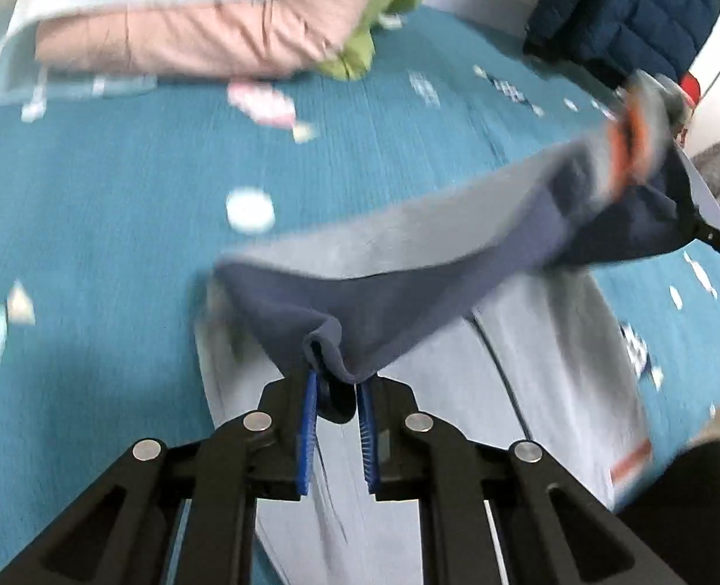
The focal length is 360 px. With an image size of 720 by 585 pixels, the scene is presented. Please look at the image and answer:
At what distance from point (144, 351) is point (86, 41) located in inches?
14.96

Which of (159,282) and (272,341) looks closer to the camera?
(272,341)

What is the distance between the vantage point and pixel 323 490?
0.686 feet

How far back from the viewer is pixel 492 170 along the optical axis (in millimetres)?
452

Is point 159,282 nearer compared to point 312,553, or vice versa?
point 312,553

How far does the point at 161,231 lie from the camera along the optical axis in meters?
0.27

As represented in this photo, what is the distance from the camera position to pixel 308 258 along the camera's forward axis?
0.945ft

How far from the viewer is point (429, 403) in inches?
10.30

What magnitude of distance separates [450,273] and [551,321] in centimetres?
23.4

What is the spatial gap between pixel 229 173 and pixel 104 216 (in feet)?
0.43

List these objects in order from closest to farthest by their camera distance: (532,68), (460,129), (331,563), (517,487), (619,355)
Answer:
(517,487)
(331,563)
(619,355)
(460,129)
(532,68)

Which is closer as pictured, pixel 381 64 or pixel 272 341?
pixel 272 341

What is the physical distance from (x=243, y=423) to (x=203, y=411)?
0.17 m

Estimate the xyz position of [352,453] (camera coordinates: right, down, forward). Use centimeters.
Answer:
(-0.4, 11.0, 22.7)

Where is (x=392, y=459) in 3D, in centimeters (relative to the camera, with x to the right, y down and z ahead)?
(0.8, 3.7, 7.3)

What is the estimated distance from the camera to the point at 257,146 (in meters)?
0.35

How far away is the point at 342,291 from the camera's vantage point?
0.563 feet

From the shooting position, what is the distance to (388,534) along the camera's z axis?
203 millimetres

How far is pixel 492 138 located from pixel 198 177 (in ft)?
1.41

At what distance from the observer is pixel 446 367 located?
0.28 metres

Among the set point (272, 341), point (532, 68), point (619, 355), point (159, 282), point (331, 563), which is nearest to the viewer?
point (272, 341)

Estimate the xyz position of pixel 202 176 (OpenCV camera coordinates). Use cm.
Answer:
(-15.2, -11.1, 30.9)

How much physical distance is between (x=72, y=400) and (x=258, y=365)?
0.14m
